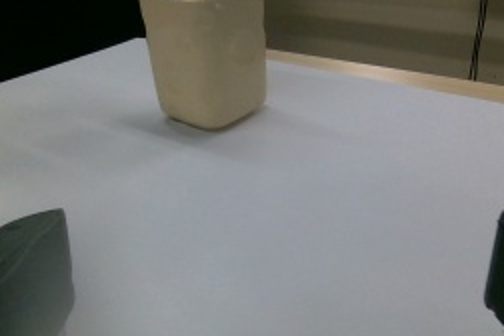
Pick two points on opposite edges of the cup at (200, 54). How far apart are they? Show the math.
Physical size: about 9.6 cm
Edges: (151, 57), (265, 52)
Apparent size = sqrt((265 - 151)^2 + (57 - 52)^2) = 114 px
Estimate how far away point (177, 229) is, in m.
0.266
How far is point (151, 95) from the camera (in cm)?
46.8
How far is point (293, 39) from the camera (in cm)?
169.1
